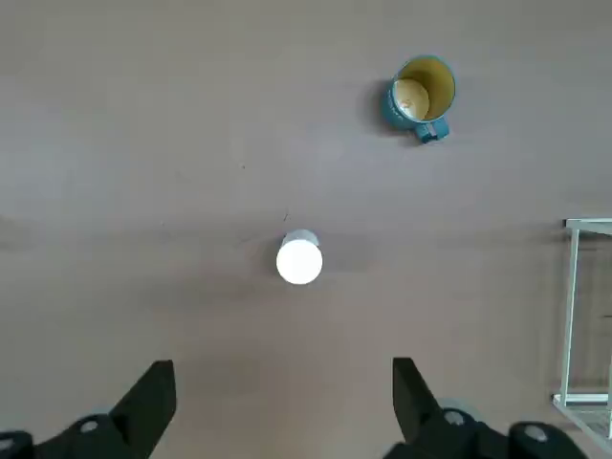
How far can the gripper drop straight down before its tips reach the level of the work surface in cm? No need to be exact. ~42 cm.
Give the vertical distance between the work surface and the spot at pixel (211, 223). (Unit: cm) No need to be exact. ~0 cm.
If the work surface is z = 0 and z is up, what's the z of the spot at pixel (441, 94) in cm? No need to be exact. ~4 cm.
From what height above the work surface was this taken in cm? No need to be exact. ~57 cm.
